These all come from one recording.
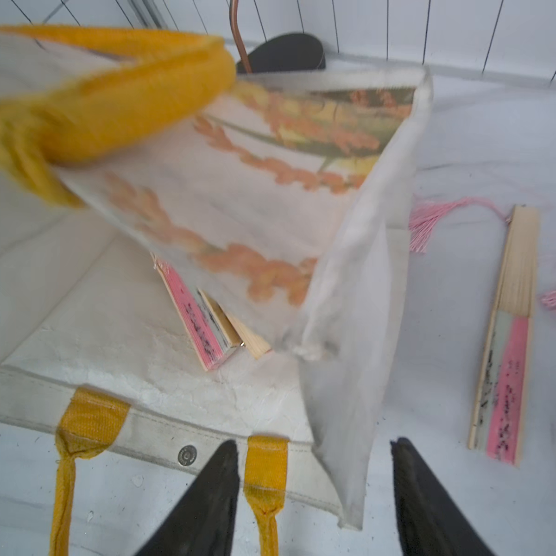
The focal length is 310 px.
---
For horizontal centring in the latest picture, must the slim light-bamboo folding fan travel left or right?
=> left
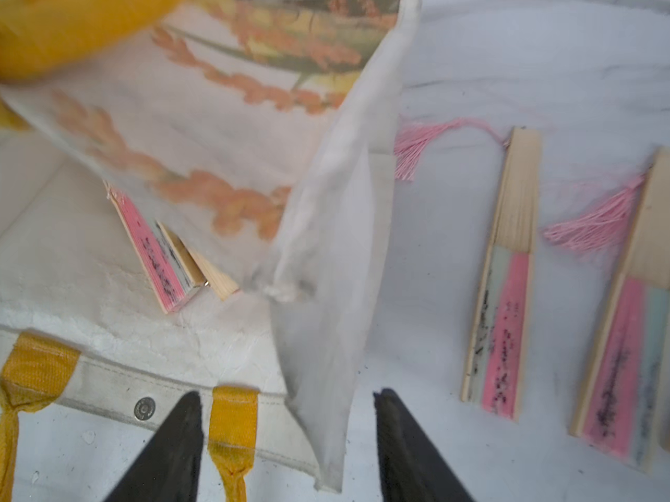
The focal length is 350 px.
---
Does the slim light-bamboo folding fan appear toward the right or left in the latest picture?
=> right
